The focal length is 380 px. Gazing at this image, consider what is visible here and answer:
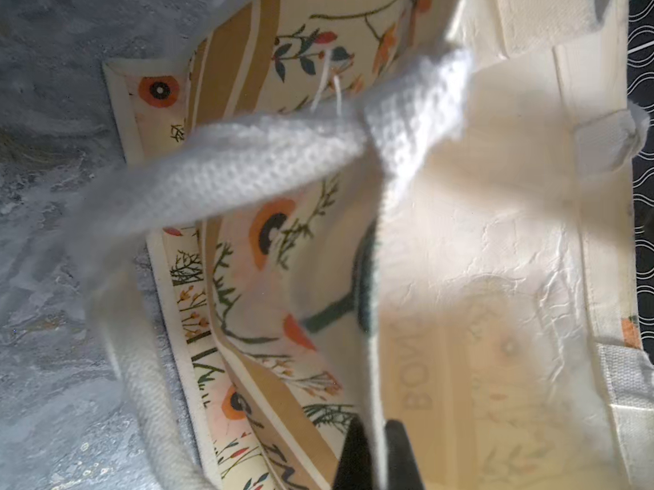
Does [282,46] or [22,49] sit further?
[22,49]

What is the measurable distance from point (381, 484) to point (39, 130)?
0.30 m

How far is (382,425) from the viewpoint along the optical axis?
7.5 cm

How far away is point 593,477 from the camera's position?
0.668ft

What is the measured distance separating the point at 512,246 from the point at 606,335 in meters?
0.08

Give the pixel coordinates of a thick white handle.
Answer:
(265,163)

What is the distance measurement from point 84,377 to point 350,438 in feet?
0.81

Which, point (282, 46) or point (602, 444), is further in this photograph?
point (602, 444)

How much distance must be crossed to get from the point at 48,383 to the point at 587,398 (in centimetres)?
33.1

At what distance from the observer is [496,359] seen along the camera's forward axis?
0.25 m

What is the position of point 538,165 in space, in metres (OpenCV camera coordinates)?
(0.138, -0.049, 0.230)

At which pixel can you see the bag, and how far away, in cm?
[502,282], 25.3 cm

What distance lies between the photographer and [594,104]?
0.20 metres

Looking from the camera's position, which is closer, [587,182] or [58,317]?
[587,182]

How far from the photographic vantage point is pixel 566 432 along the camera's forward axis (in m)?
0.22

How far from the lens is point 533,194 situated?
0.782ft

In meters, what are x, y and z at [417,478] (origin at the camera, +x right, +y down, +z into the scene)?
(0.017, 0.041, 0.070)

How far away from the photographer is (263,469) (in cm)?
32.1

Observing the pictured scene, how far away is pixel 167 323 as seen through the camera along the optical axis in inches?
11.71
